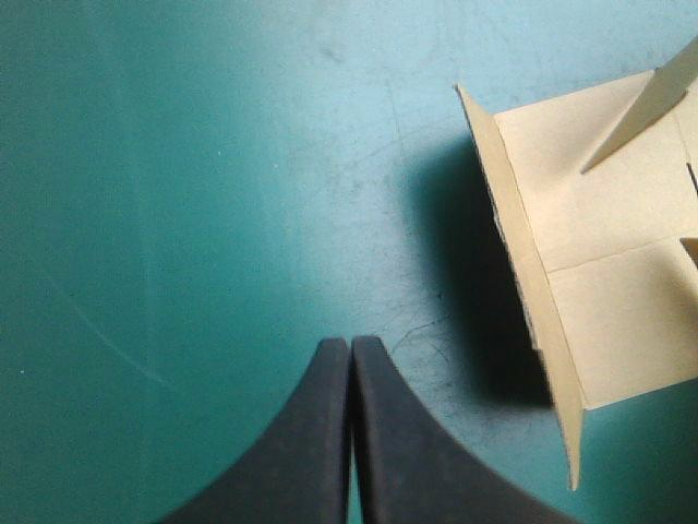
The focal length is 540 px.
> Tell me how far into the scene the surface at (183, 221) sits, measured from the camera.
[A] 17.5 cm
[B] 10.0 cm
[C] 53.6 cm
[D] 30.6 cm
D
> What's the distance to the surface at (44, 20) from the camera position?
[A] 220.6 cm
[B] 31.4 cm
[C] 115.1 cm
[D] 60.1 cm
B
> How far are the surface at (44, 20) and the surface at (455, 376) from each other?
[A] 14.5 cm
[B] 31.1 cm
B
